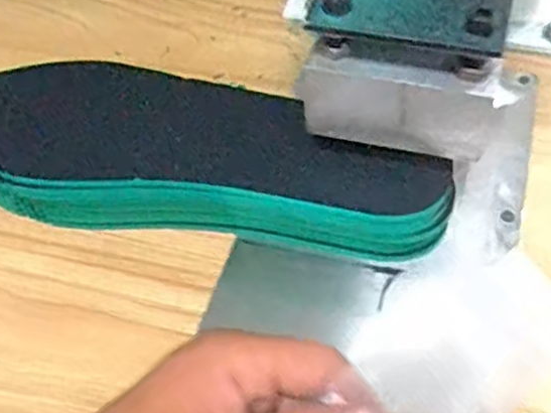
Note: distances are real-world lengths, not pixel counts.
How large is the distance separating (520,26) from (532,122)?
0.259 ft

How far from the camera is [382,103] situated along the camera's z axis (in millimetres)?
297

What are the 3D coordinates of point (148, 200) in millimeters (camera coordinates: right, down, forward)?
(-66, -3, 363)

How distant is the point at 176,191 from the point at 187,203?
0.037ft

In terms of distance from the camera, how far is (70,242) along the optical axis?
38.4 cm

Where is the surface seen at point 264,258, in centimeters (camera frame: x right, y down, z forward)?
(-0.6, 2.7, 36.9)

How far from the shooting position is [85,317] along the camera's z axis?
1.160ft

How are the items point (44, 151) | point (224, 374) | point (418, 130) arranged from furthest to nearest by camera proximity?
point (44, 151), point (418, 130), point (224, 374)

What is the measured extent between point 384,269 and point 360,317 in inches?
1.16

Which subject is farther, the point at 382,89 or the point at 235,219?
the point at 235,219

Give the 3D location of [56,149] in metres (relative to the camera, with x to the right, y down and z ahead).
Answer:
(-0.121, -0.032, 0.387)

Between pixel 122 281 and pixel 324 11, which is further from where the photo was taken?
pixel 122 281

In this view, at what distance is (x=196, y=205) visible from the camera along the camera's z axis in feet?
1.174

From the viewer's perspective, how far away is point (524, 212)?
0.372 m

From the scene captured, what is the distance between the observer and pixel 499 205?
37.1 cm

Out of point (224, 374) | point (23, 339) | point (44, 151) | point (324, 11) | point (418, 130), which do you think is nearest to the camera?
point (224, 374)

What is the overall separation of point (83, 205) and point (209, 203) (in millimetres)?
69

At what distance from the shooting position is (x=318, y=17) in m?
0.279

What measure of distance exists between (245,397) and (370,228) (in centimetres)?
12.6

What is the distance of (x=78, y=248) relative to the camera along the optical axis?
383 mm

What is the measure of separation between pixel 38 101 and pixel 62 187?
0.205 ft

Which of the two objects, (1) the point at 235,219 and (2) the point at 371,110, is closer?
(2) the point at 371,110

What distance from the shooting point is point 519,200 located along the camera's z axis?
1.230ft
